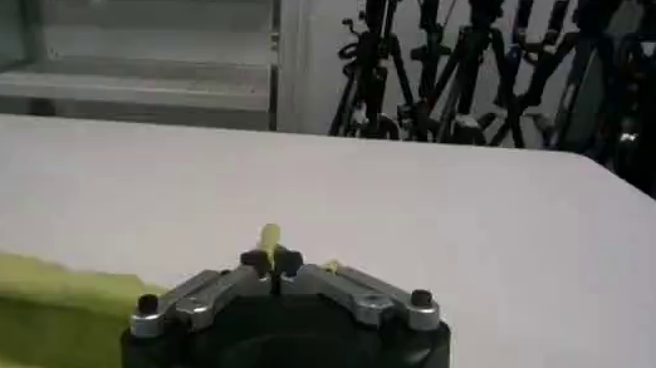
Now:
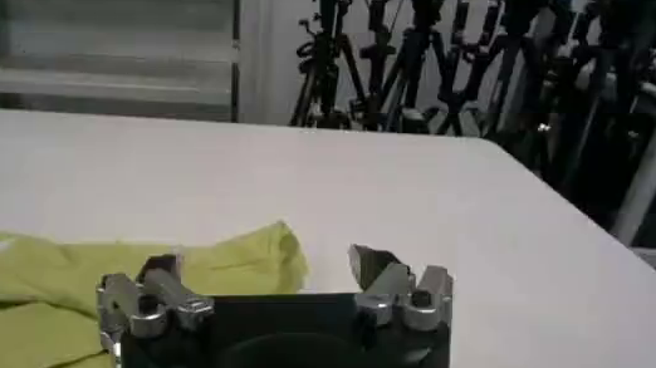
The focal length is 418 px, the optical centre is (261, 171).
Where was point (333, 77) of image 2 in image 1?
[380, 80]
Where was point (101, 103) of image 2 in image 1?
[133, 108]
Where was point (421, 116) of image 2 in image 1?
[477, 123]
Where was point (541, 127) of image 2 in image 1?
[623, 137]
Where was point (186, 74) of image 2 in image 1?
[221, 78]
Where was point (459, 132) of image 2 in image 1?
[519, 141]
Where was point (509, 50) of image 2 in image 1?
[581, 50]
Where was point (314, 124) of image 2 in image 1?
[357, 133]
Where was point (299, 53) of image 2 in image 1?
[342, 55]
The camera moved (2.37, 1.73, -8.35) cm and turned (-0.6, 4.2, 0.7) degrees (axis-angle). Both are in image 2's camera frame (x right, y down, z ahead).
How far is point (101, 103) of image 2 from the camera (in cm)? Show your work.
Same point in image 1: (133, 108)
Lens distortion: small
Without the rotation = (133, 108) rotated by (0.6, -4.2, -0.7) degrees = (98, 104)
Disparity in x = 98 - 101 = -3 px, too small to triangulate
Depth ≈ 154.6 cm
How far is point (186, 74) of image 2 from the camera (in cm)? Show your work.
Same point in image 1: (221, 78)
Lens distortion: small
Without the rotation = (221, 78) rotated by (0.6, -4.2, -0.7) degrees = (188, 73)
Disparity in x = 188 - 186 = 2 px, too small to triangulate
Depth ≈ 130.8 cm
